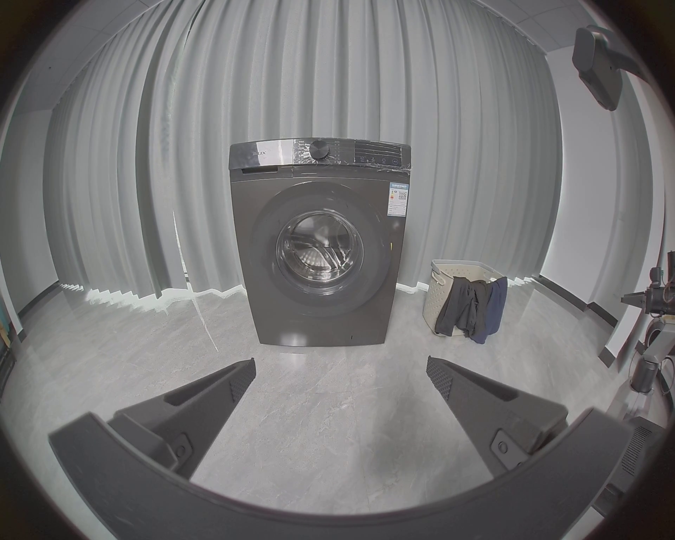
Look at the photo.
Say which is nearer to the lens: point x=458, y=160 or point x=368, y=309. point x=368, y=309
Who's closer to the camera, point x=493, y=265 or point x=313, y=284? point x=313, y=284
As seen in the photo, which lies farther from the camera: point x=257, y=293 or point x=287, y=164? point x=257, y=293
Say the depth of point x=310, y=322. 29.1 inches
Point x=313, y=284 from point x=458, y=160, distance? 49.4 inches
